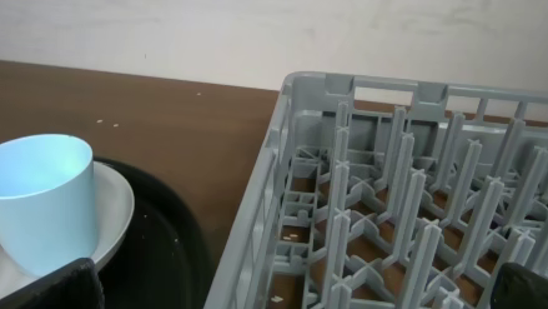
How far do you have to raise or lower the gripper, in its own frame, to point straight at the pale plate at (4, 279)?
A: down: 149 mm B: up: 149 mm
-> A
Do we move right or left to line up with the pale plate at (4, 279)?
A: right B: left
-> B
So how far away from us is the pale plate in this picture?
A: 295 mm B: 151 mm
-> A
